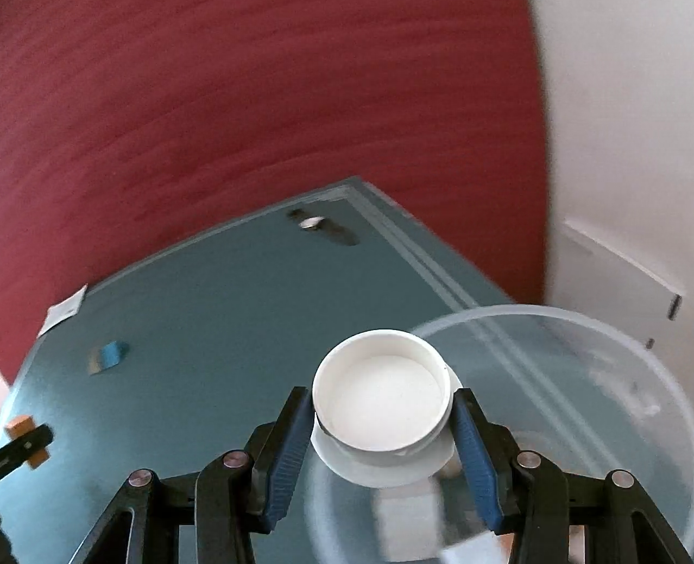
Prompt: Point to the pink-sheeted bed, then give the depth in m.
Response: I can't see the pink-sheeted bed here.

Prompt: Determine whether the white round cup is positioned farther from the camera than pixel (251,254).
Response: no

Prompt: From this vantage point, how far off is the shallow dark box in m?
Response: I don't see the shallow dark box anywhere in the frame.

